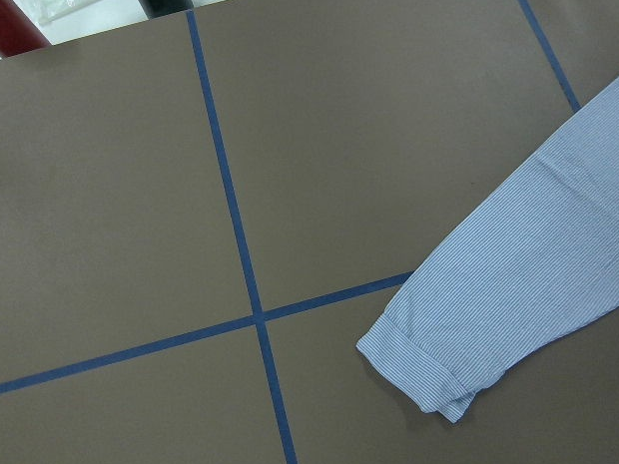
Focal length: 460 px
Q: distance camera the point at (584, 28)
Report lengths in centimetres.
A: 55.0 cm
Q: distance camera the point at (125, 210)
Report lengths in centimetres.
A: 51.6 cm
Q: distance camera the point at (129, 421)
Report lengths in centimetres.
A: 45.4 cm
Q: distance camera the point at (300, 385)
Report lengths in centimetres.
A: 45.5 cm
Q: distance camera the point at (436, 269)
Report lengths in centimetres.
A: 47.7 cm
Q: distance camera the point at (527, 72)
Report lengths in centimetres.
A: 53.8 cm
